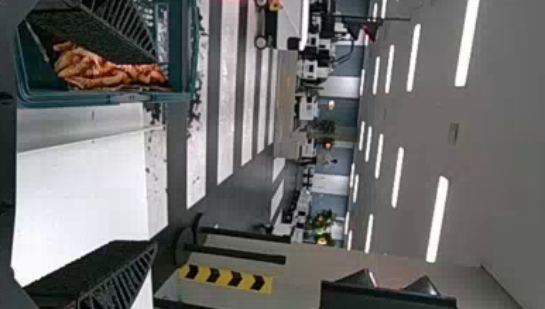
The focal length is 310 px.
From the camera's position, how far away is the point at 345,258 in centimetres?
295.1

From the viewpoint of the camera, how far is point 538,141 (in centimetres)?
230.1

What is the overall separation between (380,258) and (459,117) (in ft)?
6.62

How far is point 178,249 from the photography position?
8.143 feet

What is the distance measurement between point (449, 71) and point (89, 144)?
15.357 ft

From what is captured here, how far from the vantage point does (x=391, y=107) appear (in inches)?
295.27

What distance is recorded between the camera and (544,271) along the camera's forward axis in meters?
2.14

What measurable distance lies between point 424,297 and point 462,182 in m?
2.32

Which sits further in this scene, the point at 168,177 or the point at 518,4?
the point at 518,4

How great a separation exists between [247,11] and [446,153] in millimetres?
3154

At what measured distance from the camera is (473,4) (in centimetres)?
352.9

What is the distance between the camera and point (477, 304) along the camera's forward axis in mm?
2344

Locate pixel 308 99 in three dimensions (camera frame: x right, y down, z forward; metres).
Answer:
(1.098, -1.686, 9.357)

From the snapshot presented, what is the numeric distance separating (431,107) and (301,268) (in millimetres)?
3433

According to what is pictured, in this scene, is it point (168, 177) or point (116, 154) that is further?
point (168, 177)

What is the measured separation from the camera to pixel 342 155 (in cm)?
1328.0

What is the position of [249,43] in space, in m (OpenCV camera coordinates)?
(-0.311, -1.491, 4.070)

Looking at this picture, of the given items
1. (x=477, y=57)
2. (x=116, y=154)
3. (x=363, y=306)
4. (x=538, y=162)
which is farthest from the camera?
(x=477, y=57)

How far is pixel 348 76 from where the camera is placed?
12.51 m

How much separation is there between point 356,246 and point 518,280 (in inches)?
333.56

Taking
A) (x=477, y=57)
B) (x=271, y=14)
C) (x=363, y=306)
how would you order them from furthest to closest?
(x=271, y=14), (x=477, y=57), (x=363, y=306)

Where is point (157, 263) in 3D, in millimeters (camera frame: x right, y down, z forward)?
(-841, 796, 2235)
